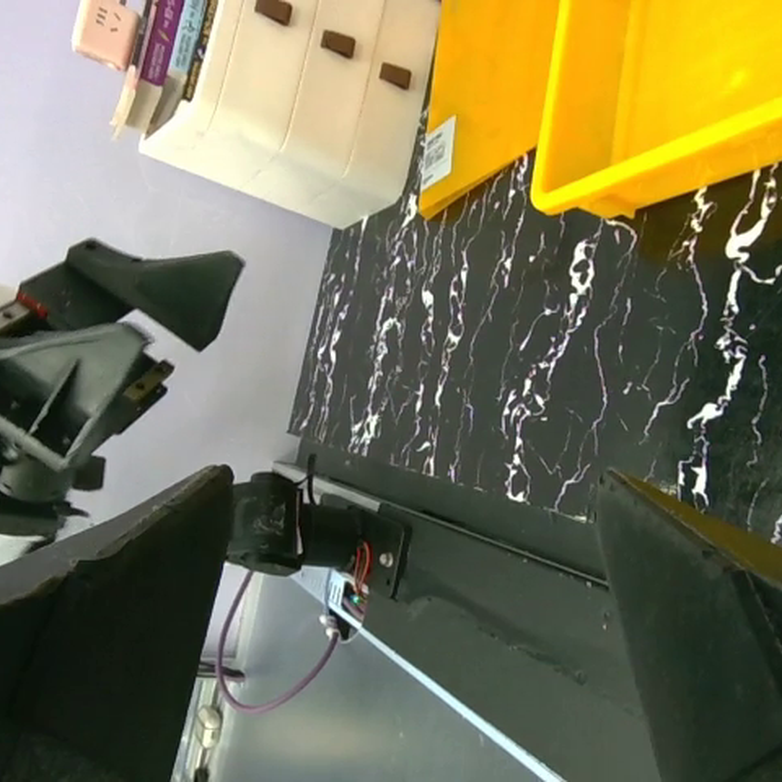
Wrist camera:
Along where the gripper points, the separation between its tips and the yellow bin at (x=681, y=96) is 13.6 inches.
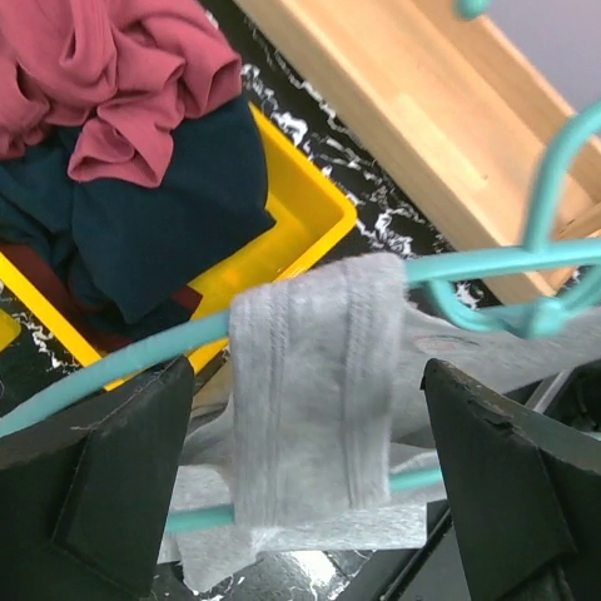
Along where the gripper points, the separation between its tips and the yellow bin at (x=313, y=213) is 10.8 inches.
